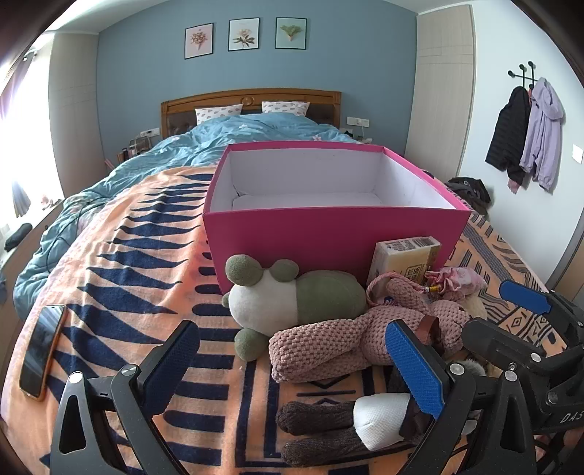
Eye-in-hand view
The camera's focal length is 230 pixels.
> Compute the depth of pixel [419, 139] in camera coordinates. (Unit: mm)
Depth: 1827 mm.
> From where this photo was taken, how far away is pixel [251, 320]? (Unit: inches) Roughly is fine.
7 in from the camera.
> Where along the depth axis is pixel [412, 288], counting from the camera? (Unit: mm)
Close to 177 mm.
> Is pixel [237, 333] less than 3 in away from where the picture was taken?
nope
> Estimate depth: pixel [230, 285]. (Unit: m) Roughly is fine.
Roughly 0.21 m.
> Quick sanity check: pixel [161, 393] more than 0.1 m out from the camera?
nope
